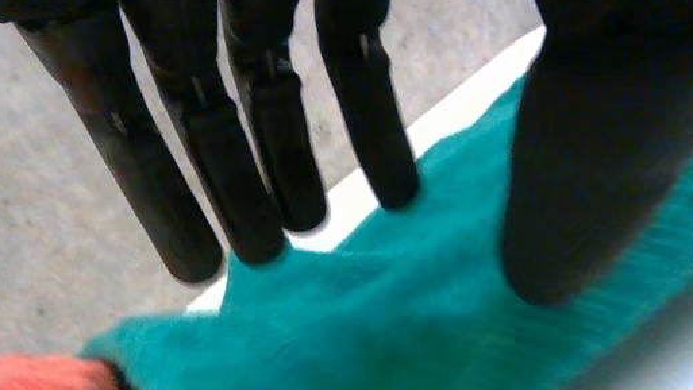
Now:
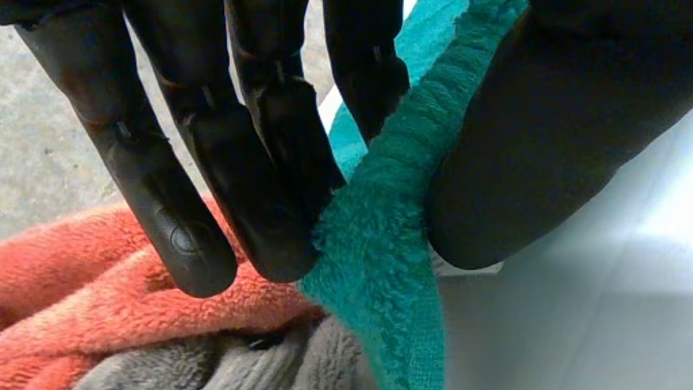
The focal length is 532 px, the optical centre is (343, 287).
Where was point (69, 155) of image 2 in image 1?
[26, 211]
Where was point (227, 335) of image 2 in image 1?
out of view
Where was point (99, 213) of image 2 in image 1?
out of view
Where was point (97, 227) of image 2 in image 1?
out of view
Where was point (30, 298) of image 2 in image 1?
out of view
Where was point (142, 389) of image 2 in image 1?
out of view
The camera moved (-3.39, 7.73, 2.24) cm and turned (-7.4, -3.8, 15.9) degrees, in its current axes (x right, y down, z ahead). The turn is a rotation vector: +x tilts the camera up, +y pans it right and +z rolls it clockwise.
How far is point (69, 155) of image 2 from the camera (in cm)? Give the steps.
Same point in image 1: (26, 211)
Lens distortion: small
Corrected for the turn = (26, 211) rotated by (7.4, 3.8, -15.9) degrees = (49, 229)
Disparity in y = 229 - 155 = 74 px
Pixels from centre = 229 - 287 = -58 px
Depth = (focal length × move down - pixels from centre × move ahead) / disparity = (532 × 7.73 - (-58) × 2.24) / 74 = (4112.36 - (-129.92)) / 74 = 4242.28 / 74 = 57.3 cm
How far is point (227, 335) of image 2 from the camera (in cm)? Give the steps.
Same point in image 1: out of view, so can't triangulate
Depth ≈ 19.6 cm
